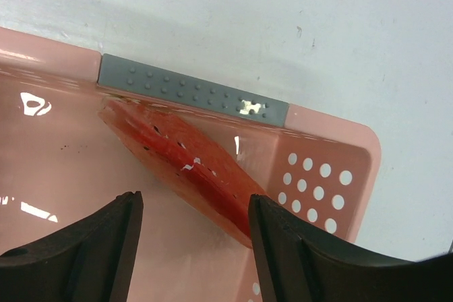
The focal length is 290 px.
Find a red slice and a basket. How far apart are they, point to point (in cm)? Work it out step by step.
Red slice: at (191, 163), depth ≈ 14.8 cm
Basket: at (24, 162), depth ≈ 17.2 cm
Gap in the image plane ≈ 9.9 cm
Depth gap = 17.2 - 14.8 = 2.4 cm
Total distance = √(gap in the image plane² + depth gap²) = √(9.9² + 2.4²) = 10.2 cm
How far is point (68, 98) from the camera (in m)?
0.17
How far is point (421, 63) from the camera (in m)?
0.26
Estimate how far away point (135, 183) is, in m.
0.20
